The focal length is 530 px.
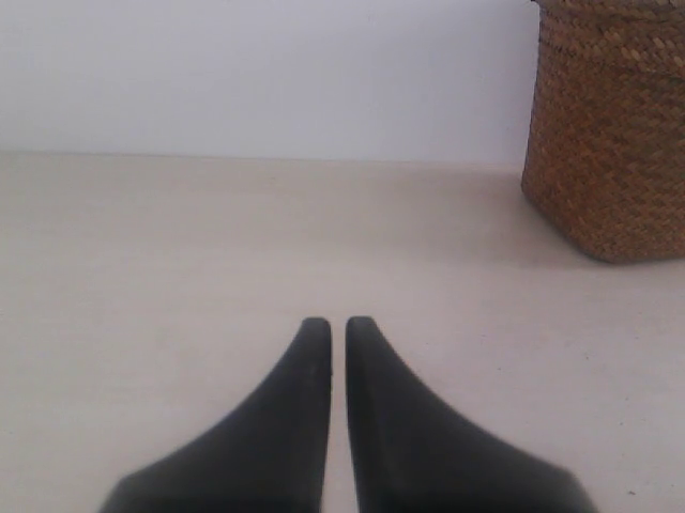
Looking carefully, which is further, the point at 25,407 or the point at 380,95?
the point at 380,95

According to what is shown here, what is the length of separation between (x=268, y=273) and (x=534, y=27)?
417 millimetres

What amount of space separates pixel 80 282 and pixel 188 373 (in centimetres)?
15.3

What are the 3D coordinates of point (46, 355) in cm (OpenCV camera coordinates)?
(-20.5, 8.6, 37.2)

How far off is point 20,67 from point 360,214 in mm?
444

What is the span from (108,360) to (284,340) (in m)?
0.12

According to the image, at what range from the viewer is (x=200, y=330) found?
1.302ft

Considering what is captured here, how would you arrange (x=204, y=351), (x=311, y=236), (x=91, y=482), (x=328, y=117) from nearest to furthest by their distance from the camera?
(x=91, y=482) → (x=204, y=351) → (x=311, y=236) → (x=328, y=117)

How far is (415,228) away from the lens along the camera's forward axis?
0.54 metres

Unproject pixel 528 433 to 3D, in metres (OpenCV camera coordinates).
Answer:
(0.115, 0.123, 0.326)

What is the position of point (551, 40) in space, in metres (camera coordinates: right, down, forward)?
(0.185, -0.170, 0.467)

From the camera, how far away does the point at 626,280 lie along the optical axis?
0.47 m

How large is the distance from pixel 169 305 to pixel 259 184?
23.7cm

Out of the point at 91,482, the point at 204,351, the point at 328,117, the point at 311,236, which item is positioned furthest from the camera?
the point at 328,117

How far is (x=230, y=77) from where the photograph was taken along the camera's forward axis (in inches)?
25.10

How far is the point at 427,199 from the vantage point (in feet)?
1.97

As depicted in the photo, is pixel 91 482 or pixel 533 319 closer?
pixel 91 482

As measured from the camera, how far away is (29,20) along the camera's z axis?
0.60 metres

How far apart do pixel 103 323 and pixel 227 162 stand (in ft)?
1.04

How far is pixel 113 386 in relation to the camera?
1.143ft

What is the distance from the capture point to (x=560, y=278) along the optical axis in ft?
1.54

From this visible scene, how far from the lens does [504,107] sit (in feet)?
2.15
